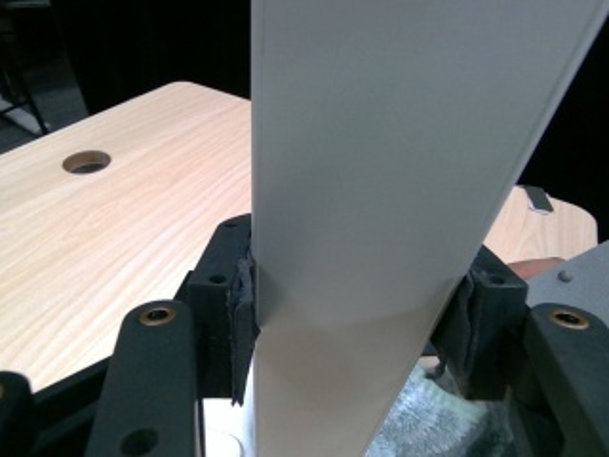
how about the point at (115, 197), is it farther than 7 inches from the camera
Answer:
yes
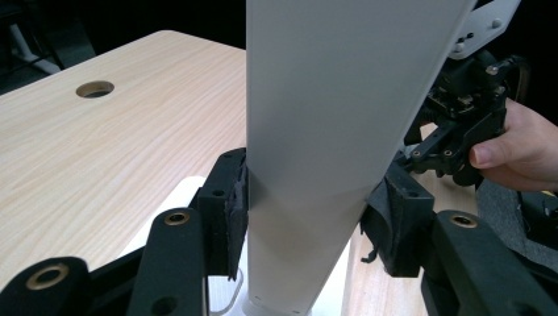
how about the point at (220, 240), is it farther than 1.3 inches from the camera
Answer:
yes
